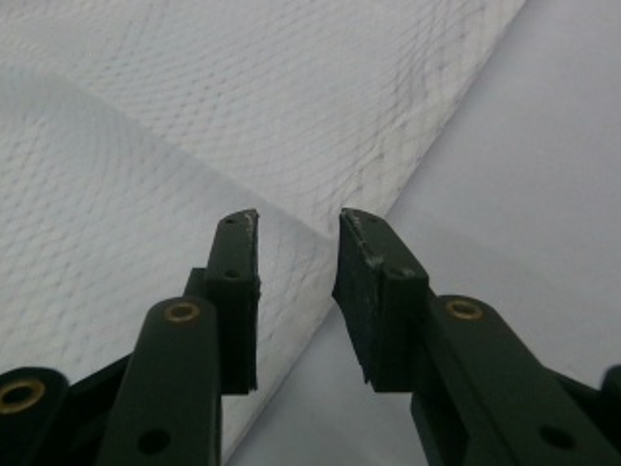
Depth check: is the spot at (344,432) in front of the spot at (435,121) from the camera's point of view?
1) No
2) Yes
Answer:
2
what is distance of the spot at (210,212) to the camera
1) 9.0 centimeters
2) 5.7 centimeters
3) 14.4 centimeters
Answer:
3
What's the camera's distance to the spot at (255,169)?
1) 24.4 centimeters
2) 15.0 centimeters
Answer:
2
Camera-to-spot at (455,210) range?
1) 28.3 centimeters
2) 13.8 centimeters
Answer:
2
Distance of the spot at (76,158) from the lens?
1) 10.5 centimeters
2) 38.6 centimeters
3) 25.0 centimeters
4) 16.2 centimeters
Answer:
4
What is the distance between the spot at (255,169) and the spot at (435,121), measured point to point?
1) 2.1 centimeters
2) 6.5 centimeters
3) 3.7 centimeters
Answer:
2
